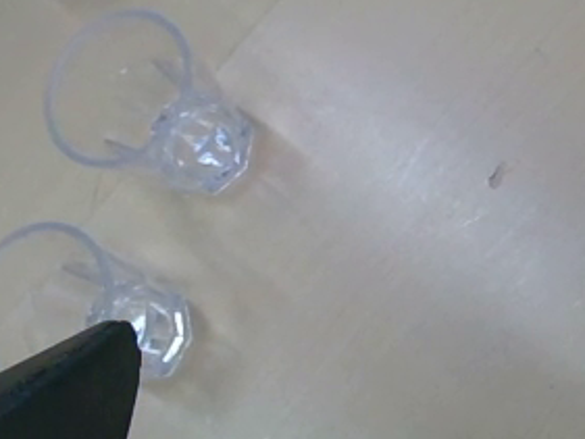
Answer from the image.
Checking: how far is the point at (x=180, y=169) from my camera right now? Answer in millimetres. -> 387
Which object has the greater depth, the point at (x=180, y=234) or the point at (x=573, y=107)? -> point at (x=180, y=234)
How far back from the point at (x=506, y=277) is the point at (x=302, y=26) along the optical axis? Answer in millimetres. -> 67
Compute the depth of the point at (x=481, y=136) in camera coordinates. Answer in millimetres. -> 334
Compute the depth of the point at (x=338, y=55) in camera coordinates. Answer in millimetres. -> 370
